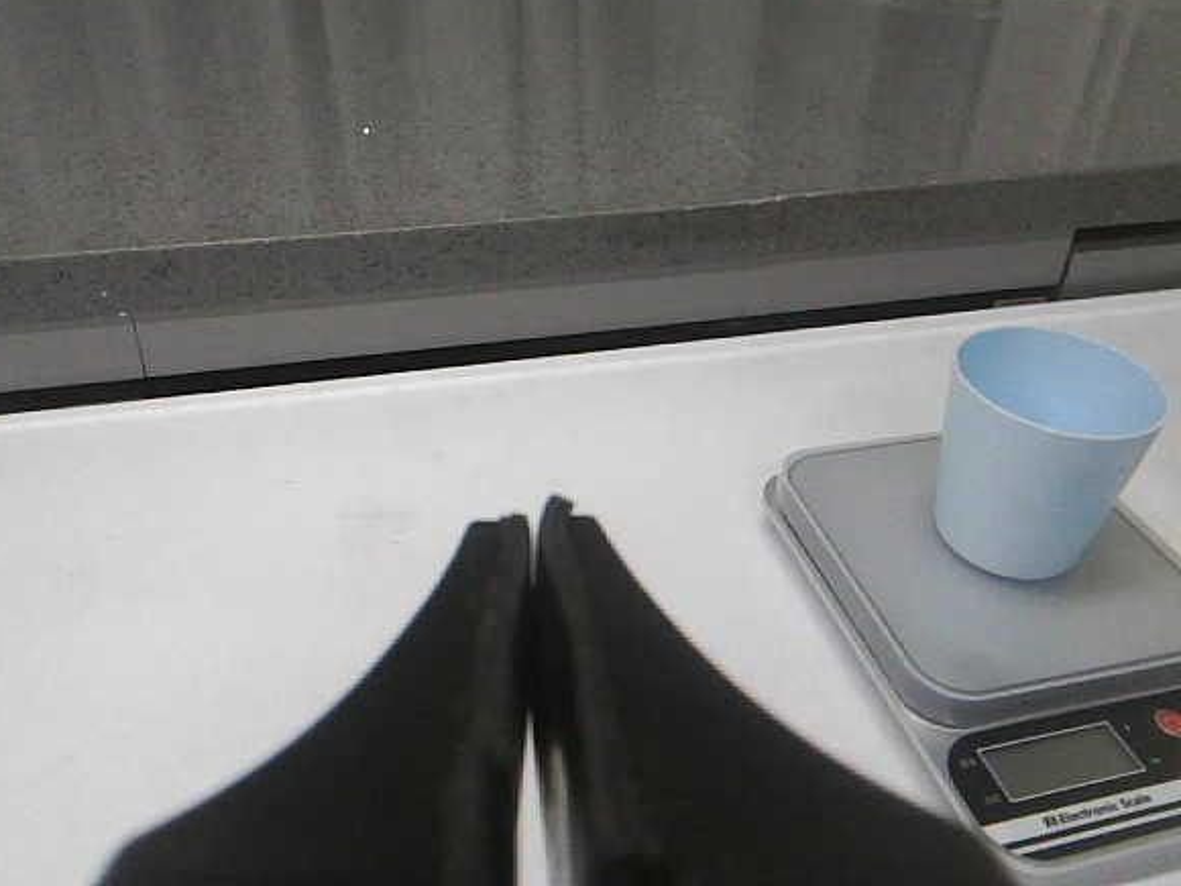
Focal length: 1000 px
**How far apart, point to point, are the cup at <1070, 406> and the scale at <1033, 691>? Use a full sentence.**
The actual distance between the cup at <1070, 406> and the scale at <1033, 691> is close to 11.1 cm.

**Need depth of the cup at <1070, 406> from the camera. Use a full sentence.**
From the viewpoint of this photo, the cup at <1070, 406> is 39.7 cm away.

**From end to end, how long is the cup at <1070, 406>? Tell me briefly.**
At its longest, the cup at <1070, 406> measures roughly 9.8 cm.

